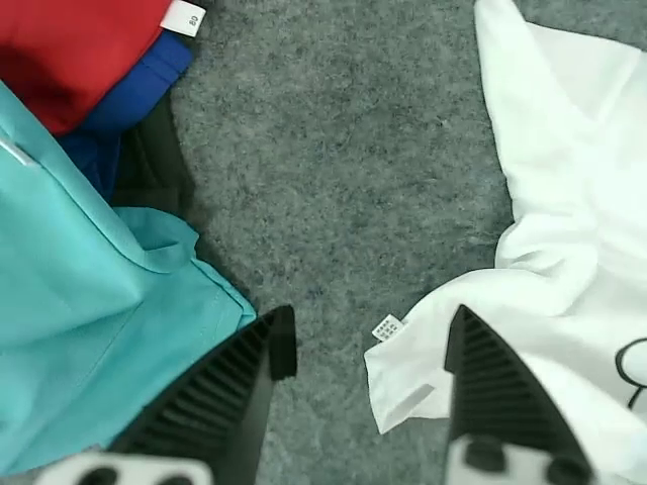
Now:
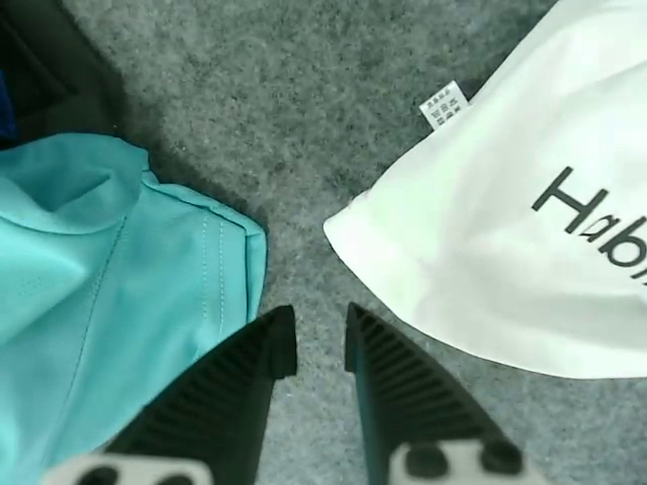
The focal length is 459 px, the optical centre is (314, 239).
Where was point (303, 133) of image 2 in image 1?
[303, 255]
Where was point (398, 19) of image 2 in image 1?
[381, 203]
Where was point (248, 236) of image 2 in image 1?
[243, 315]
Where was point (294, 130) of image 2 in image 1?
[297, 252]
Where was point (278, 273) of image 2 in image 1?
hidden
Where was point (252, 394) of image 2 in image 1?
on the gripper
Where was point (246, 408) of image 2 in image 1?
on the gripper
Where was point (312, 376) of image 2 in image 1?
hidden
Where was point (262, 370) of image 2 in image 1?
on the gripper
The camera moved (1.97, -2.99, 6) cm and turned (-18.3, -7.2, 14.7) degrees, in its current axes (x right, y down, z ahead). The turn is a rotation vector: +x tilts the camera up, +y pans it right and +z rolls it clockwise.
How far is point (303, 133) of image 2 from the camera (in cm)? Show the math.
In image 1: (303, 255)
Lens distortion: small
With the camera's turn undone = (303, 255) rotated by (18.3, 7.2, -14.7) degrees = (347, 101)
Parallax in x = 347 - 303 = 44 px
Pixels from centre = 347 - 314 = 33 px
Depth = (focal length * move right - pixels from centre * move ahead) / parallax = (459 * 1.97 - 33 * 6) / 44 = (904.23 - 198) / 44 = 706.23 / 44 = 16.1 cm
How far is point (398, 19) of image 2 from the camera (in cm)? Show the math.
In image 1: (381, 203)
Lens distortion: small
With the camera's turn undone = (381, 203) rotated by (18.3, 7.2, -14.7) degrees = (417, 18)
Parallax in x = 417 - 398 = 19 px
Pixels from centre = 417 - 314 = 103 px
Depth = (focal length * move right - pixels from centre * move ahead) / parallax = (459 * 1.97 - 103 * 6) / 19 = (904.23 - 618) / 19 = 286.23 / 19 = 15.1 cm
